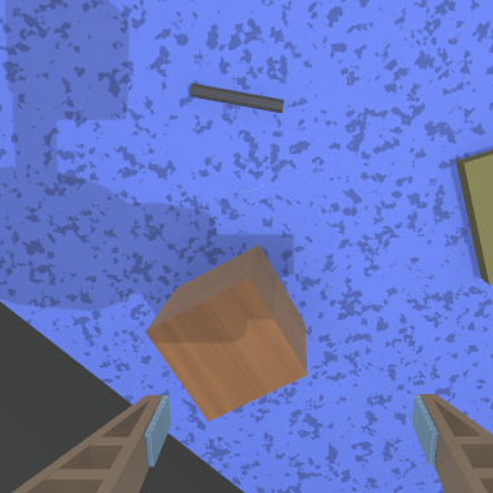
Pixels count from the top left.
I can touch the point at (185, 428) with my fingertips by moving 56 millimetres left, 86 millimetres down and 104 millimetres forward.
The lateral move that lines the hand up with the driver bit is 22 millimetres left.
To center on the cube seen at (231, 334), the arm must translate left.
From the fingertips, the distance to the point at (188, 270) comes to 114 millimetres.
In the gripper's frame, the driver bit sits relative to its pointing line, up or down, at 80 millimetres up.
Right now, the point at (114, 82) is 153 millimetres from the gripper tips.
